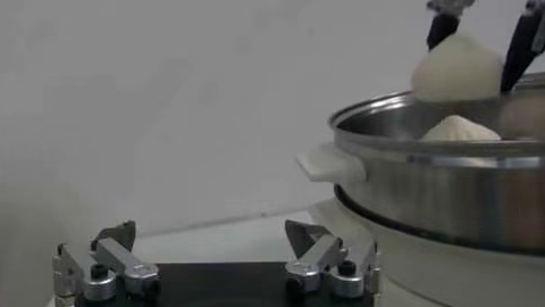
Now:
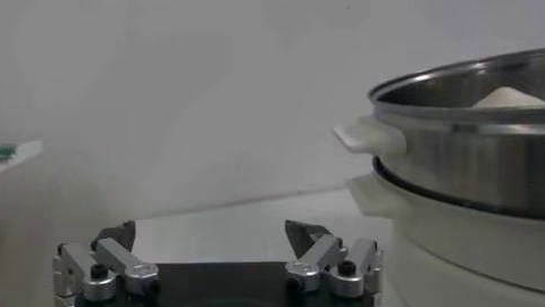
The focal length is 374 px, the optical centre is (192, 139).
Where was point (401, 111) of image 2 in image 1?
[360, 140]
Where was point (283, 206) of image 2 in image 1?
[249, 228]
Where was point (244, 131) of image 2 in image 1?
[209, 153]
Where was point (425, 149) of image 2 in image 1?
[383, 179]
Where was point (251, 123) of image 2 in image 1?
[216, 145]
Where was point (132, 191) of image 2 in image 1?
[93, 215]
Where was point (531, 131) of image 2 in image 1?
[482, 164]
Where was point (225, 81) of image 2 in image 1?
[189, 103]
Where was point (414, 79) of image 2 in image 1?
[372, 105]
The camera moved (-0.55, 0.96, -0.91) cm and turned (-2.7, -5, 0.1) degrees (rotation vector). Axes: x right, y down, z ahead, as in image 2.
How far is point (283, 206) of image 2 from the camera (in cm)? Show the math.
Same point in image 1: (249, 228)
Lens distortion: small
Without the rotation = (249, 228) rotated by (2.7, 5, -0.1) degrees = (282, 211)
Parallax in y = 211 - 206 = 5 px, too small to triangulate
Depth ~ 68.4 cm
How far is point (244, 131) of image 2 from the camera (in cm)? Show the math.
Same point in image 1: (209, 153)
Lens distortion: small
Without the rotation = (209, 153) rotated by (2.7, 5, -0.1) degrees = (242, 135)
Parallax in y = 135 - 131 = 4 px, too small to triangulate
Depth ~ 71.2 cm
